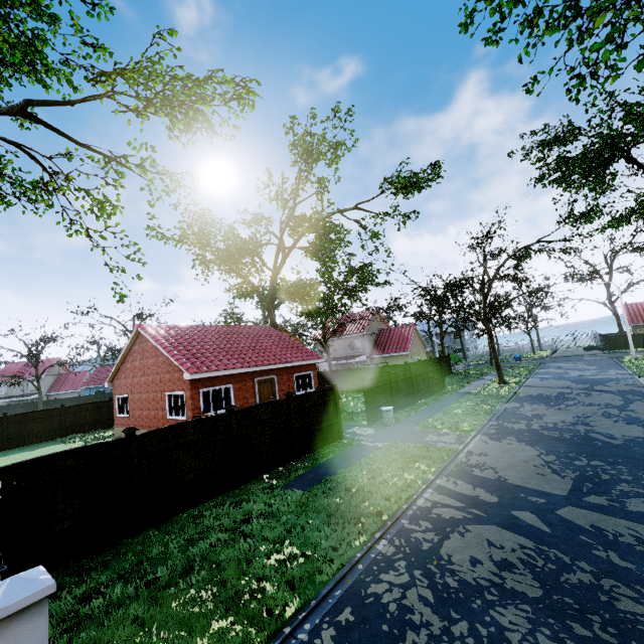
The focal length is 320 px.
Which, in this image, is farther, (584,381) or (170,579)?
(584,381)

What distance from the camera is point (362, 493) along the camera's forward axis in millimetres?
8922

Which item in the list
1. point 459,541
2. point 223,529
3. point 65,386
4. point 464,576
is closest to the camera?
point 464,576

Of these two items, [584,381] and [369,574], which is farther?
[584,381]

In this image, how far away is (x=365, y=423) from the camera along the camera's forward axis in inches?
689

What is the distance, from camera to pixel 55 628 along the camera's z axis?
17.4ft

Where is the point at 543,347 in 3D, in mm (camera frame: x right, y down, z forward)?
(47804, 5528, 69375)

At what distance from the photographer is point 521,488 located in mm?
8367

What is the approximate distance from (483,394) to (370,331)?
69.1 ft

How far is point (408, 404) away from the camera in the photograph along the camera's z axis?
20.7m

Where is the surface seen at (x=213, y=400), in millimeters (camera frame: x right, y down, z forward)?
(-5732, 4186, 17062)

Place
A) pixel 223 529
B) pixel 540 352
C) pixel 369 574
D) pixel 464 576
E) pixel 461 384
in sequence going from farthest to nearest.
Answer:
pixel 540 352 > pixel 461 384 > pixel 223 529 > pixel 369 574 > pixel 464 576

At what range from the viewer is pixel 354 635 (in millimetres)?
4594

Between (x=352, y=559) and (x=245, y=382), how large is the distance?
44.6 feet

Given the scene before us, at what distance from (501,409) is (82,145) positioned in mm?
25020

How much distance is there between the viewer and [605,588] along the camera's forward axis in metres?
4.88

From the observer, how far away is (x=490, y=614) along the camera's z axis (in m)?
4.67

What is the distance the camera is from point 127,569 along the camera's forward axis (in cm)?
653

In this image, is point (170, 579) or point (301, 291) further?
point (301, 291)

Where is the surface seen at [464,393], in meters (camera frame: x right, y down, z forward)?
(10.51, 5.31, 23.77)

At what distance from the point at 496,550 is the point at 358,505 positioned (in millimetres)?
3336

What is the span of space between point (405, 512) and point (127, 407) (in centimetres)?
1950

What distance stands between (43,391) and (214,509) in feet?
215
